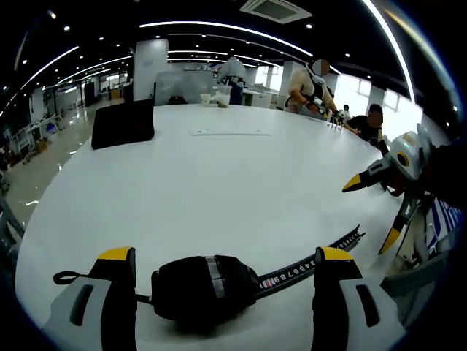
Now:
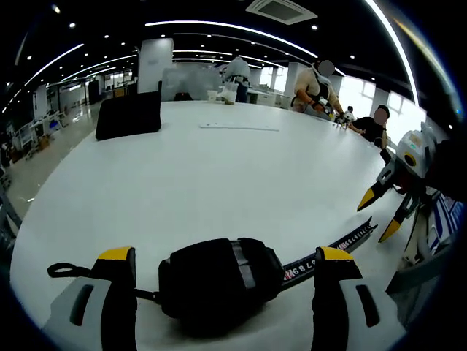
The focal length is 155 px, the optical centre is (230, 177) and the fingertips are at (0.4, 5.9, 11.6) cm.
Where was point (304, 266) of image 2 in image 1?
[298, 269]
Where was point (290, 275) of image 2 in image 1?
[271, 283]
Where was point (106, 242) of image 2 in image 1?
[106, 245]
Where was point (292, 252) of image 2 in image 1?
[282, 258]
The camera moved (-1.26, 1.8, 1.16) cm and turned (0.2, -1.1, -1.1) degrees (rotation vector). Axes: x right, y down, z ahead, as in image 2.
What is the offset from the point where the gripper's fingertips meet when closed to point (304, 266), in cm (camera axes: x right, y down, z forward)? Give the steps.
In image 1: (298, 269)
Lens distortion: too large to triangulate
Estimated depth ≈ 14.1 cm
Right of the camera ≈ 8.5 cm
Down from the camera ≈ 10.1 cm
From the fingertips = (right, down, depth) - fingertips = (8.5, 10.1, 14.1) - (0.4, 5.9, 11.6) = (8.1, 4.2, 2.5) cm
If I closed now, would that point be between the fingertips? no
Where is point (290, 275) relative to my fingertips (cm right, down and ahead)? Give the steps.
In image 1: (271, 283)
Lens distortion: too large to triangulate
Estimated depth ≈ 13.2 cm
Right of the camera ≈ 6.4 cm
Down from the camera ≈ 10.3 cm
From the fingertips = (right, down, depth) - fingertips = (6.4, 10.3, 13.2) - (0.4, 5.9, 11.6) = (6.0, 4.4, 1.6) cm
If I closed now, would that point be between the fingertips? no
